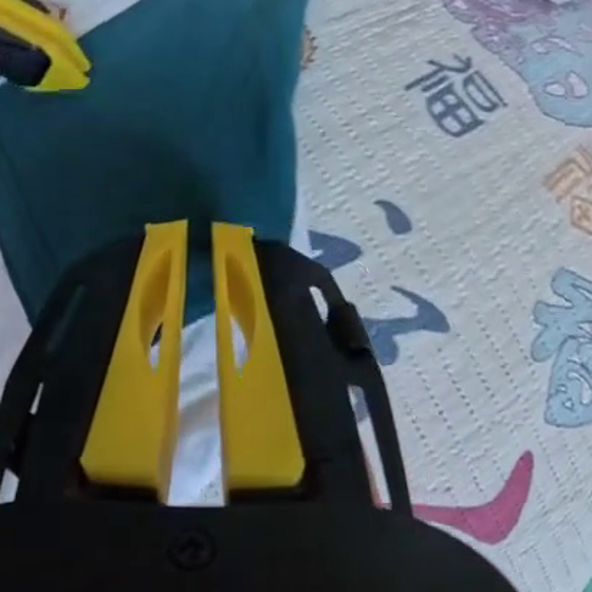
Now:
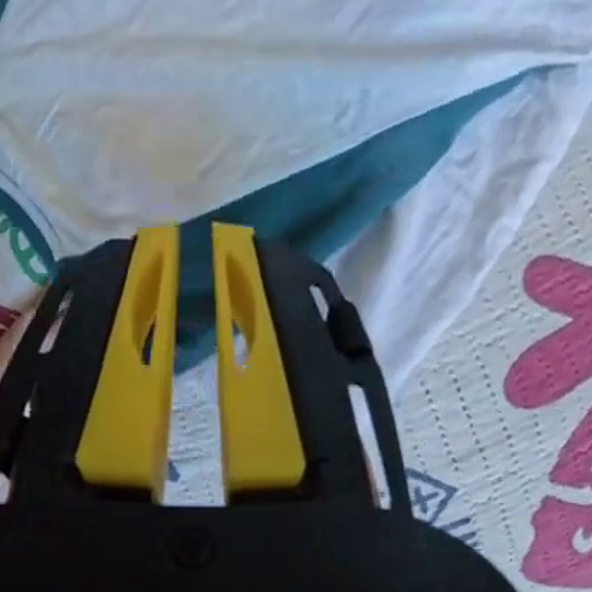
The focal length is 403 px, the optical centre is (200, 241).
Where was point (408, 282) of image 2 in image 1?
hidden
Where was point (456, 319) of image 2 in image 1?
out of view
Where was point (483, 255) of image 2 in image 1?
hidden
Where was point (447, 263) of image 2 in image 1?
hidden
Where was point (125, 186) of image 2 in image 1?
out of view
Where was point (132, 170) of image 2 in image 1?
out of view
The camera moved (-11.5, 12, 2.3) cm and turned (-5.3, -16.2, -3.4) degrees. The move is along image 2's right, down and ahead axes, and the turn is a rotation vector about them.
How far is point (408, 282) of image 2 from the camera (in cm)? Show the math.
Match in image 1: hidden, so can't triangulate
Depth by eye ≈ 15.3 cm
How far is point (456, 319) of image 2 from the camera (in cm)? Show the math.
Match in image 1: out of view, so can't triangulate
Depth by eye ≈ 14.3 cm
